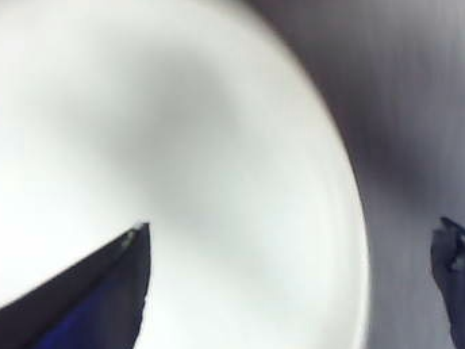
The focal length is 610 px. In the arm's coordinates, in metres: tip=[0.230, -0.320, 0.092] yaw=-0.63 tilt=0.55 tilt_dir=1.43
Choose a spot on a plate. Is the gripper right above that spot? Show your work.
Plate: at (96, 184)
Going straight down, the gripper lands at: (354, 224)
Error right in the image ≈ -0.096 m
Error up in the image ≈ 0.014 m
Image right, in the arm's axes = (cos(yaw), sin(yaw)) = (cos(-0.63), sin(-0.63)) = (0.808, -0.589)
Image up, in the arm's axes = (-sin(yaw), cos(yaw)) = (0.589, 0.808)
Move = error right × image right + error up × image up = -0.096 × (0.808, -0.589) + 0.014 × (0.589, 0.808) = (-0.069, 0.068) m
Goal = tip + move = (0.230, -0.320) + (-0.069, 0.068) = (0.161, -0.252) m
Distance to move = √((-0.069)² + 0.068²) = 0.097 m
Lined up (within 0.02 m)? 0.097 ≥ 0.02, so no
